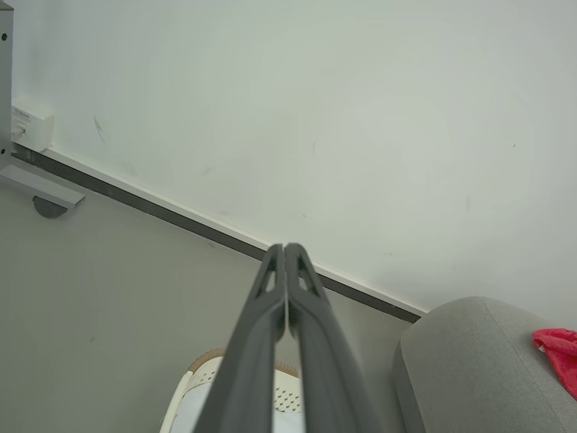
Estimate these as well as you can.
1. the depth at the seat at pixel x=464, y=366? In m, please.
About 0.54 meters.
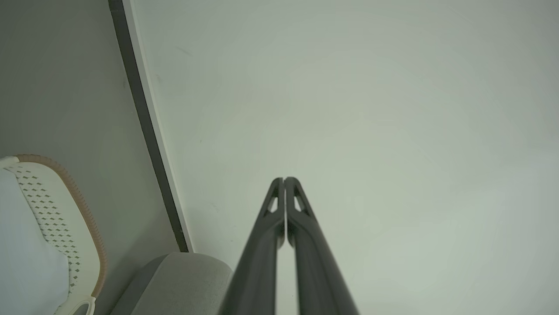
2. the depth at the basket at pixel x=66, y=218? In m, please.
About 0.37 meters.
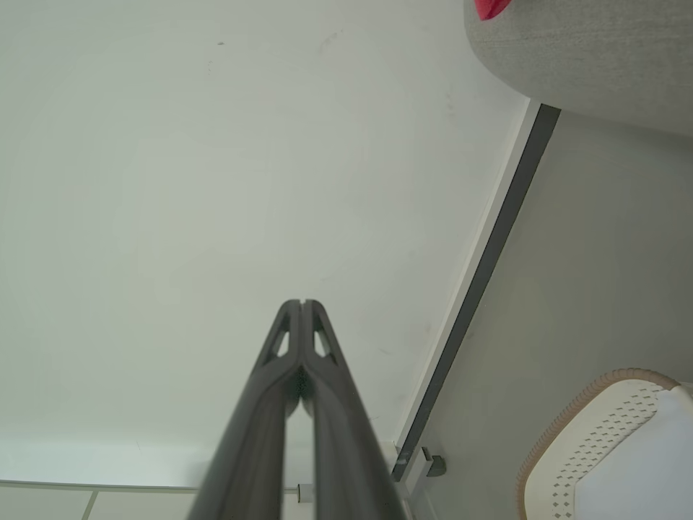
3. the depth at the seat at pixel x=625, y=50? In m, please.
About 0.22 meters.
